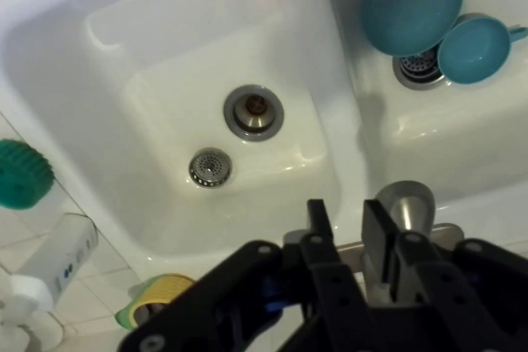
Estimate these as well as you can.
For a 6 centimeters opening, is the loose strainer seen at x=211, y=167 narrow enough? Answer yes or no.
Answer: No
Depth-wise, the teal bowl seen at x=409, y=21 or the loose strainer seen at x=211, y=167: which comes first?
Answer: The teal bowl
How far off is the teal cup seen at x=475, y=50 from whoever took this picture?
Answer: Roughly 57.4 centimeters
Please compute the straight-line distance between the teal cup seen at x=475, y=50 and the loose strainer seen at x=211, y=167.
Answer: Roughly 50.9 centimeters
